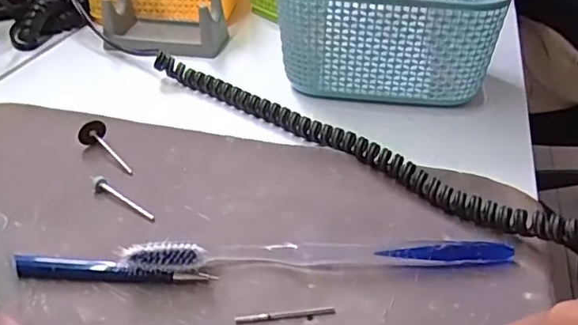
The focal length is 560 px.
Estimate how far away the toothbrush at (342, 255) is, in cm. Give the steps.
Edge pixels: (121, 255), (515, 255)
Real span across the line of sight ≈ 19.3 cm
Span in pixels = 515 − 121 = 394 px
Depth = focal length × real span ÷ span in pixels = 560 × 19.3 ÷ 394 = 27.4 cm
